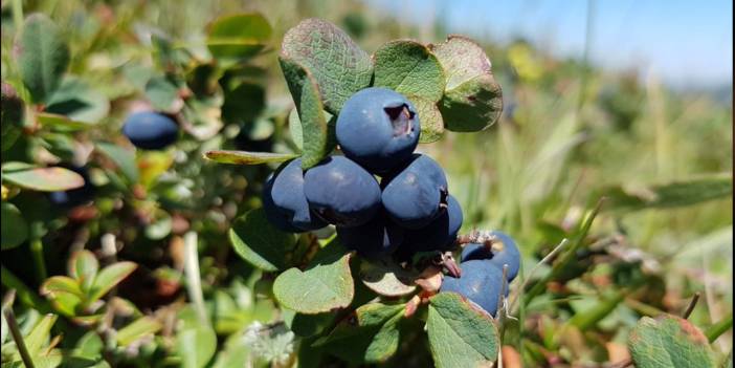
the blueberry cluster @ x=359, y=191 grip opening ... 0.7 inches
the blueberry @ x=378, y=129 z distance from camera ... 3.2 inches
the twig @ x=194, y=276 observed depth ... 4.8 inches
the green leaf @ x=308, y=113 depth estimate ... 3.2 inches
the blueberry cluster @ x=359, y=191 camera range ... 3.2 inches
